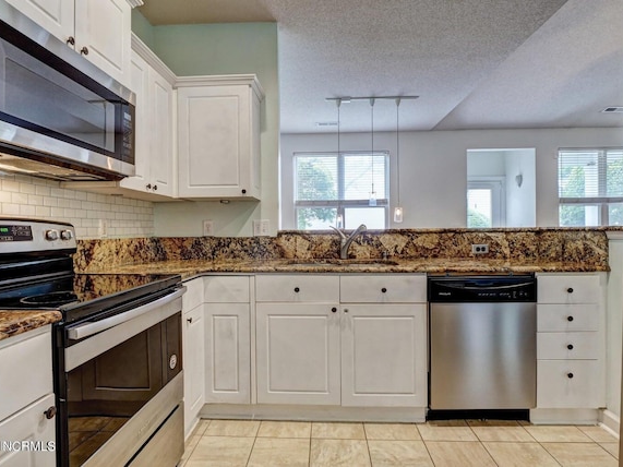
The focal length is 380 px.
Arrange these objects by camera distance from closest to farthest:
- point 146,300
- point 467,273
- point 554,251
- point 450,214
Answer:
point 146,300 → point 467,273 → point 554,251 → point 450,214

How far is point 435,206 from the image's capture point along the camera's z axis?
5.88 metres

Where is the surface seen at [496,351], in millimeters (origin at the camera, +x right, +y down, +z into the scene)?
(1000, 638, 2039)

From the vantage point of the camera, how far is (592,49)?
3.17 m

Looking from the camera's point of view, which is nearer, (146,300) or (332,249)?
(146,300)

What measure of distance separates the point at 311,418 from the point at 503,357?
3.66 ft

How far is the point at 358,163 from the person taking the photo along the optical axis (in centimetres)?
604

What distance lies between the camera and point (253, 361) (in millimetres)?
2111

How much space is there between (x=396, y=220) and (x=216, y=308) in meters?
3.69

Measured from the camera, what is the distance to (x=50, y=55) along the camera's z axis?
122 centimetres

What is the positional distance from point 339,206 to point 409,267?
4108 millimetres

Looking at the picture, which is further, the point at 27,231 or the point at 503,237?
the point at 503,237

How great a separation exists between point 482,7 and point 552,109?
320 centimetres

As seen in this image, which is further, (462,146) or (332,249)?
(462,146)

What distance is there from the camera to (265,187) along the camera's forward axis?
2697mm

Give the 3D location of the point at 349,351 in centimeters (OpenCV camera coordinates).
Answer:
(21, 66, 208)

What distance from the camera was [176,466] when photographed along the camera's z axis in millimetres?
1656

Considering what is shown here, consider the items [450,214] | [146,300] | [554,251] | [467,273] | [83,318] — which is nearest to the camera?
[83,318]

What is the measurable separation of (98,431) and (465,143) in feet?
19.6

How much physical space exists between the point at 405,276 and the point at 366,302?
0.26 meters

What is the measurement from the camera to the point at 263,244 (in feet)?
8.76

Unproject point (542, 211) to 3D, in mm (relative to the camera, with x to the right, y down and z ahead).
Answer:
(3564, -346, 5837)

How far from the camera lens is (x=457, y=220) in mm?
5831
